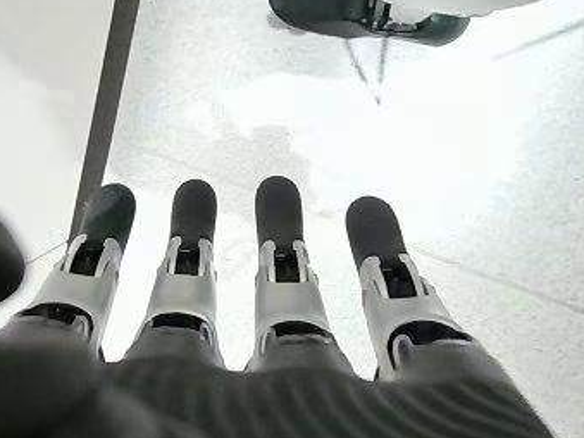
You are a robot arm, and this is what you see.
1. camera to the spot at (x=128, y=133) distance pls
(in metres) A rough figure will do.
~0.58 m
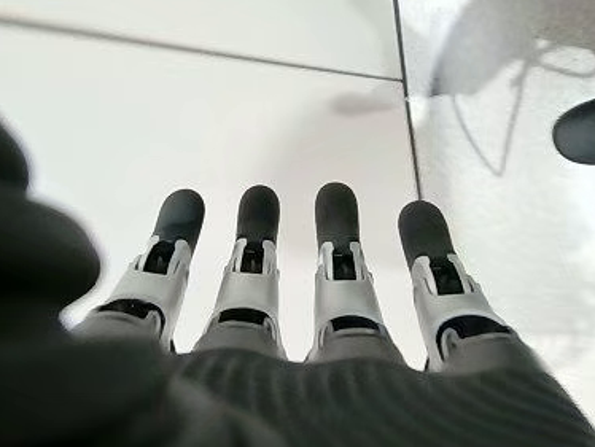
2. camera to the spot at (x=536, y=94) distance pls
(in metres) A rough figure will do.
~0.51 m
